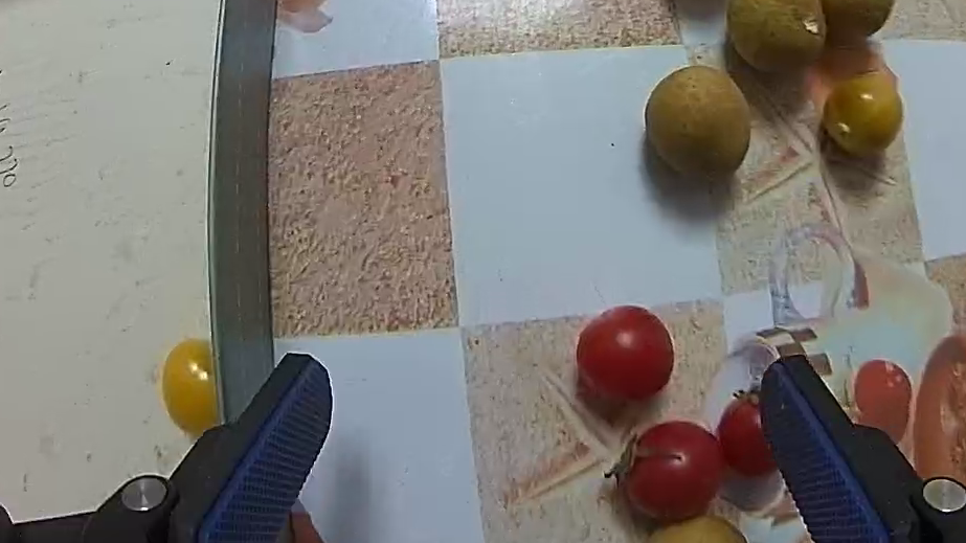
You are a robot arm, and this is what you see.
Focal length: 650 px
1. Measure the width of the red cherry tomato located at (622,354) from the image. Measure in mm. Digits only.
21
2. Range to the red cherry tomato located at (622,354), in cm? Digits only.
13.2
